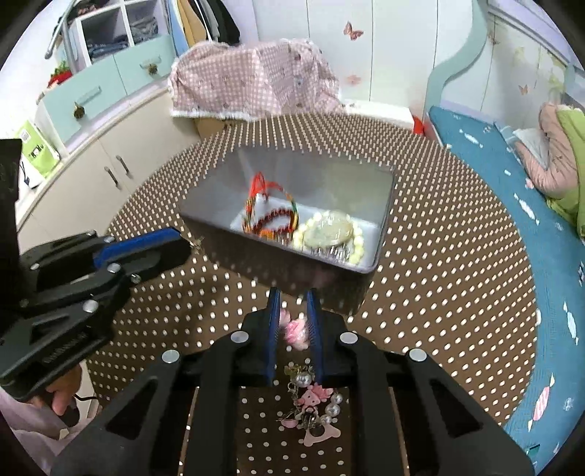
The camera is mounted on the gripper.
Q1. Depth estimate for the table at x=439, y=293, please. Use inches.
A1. Looks like 6.2in.

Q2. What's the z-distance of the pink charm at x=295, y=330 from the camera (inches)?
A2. Its depth is about 6.1in.

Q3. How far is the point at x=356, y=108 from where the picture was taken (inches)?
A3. The camera is 45.7in from the point at x=356, y=108.

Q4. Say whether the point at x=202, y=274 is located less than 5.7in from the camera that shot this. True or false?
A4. False

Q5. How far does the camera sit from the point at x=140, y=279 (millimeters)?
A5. Depth: 95mm.

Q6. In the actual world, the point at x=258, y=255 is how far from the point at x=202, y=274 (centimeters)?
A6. It's about 8.6cm.

